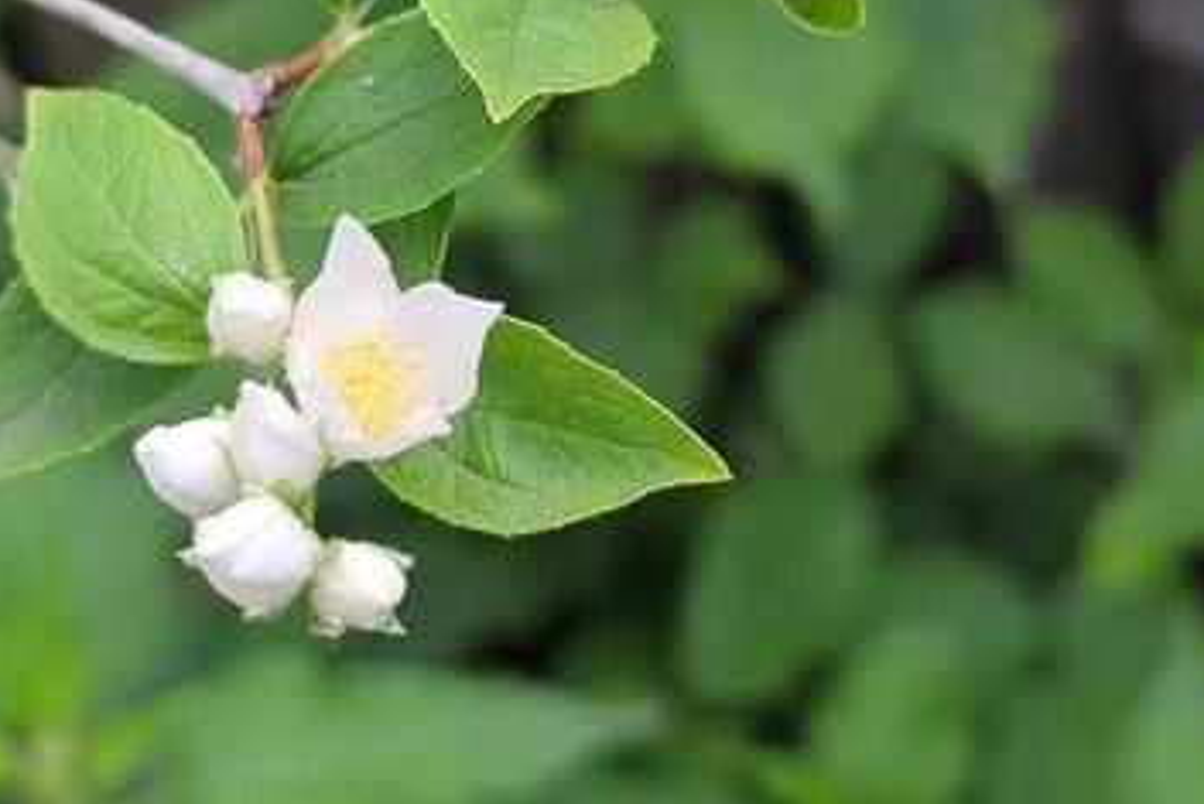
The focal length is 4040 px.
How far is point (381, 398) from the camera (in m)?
0.43
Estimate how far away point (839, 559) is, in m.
0.82
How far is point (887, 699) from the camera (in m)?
0.79
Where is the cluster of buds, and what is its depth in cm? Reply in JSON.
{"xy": [316, 429], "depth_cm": 42.7}
